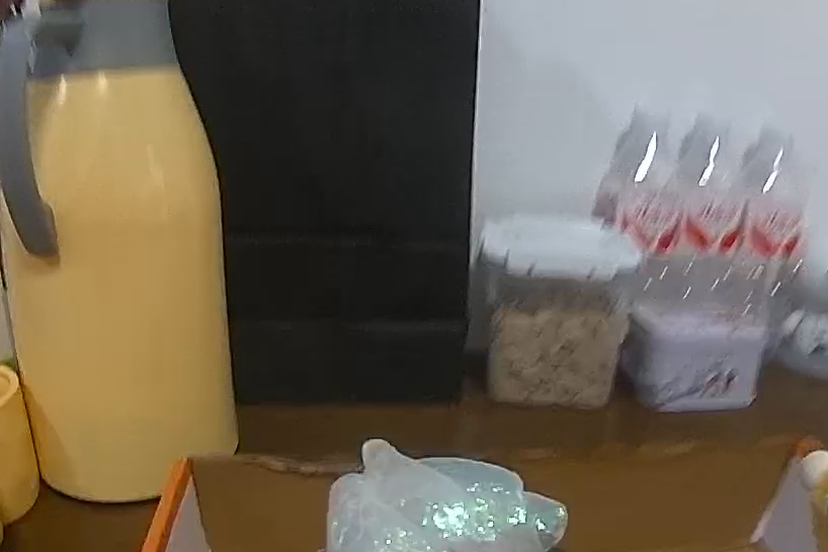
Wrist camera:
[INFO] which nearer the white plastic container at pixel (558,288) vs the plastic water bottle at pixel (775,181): The white plastic container.
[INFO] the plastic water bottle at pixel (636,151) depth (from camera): 62 cm.
